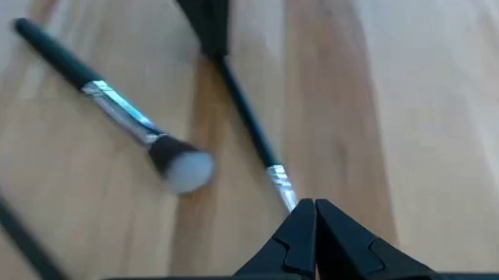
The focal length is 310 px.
What's the forward offset of the dark-bristled brush from the fingertips along the tool axis?
Answer:
Around 1.6cm.
in gripper frame, up/down to the dark-bristled brush?
Answer:
1.1cm up.
Before grasping the dark-bristled brush, should you move the gripper right? (Y/N)
Answer:
N.
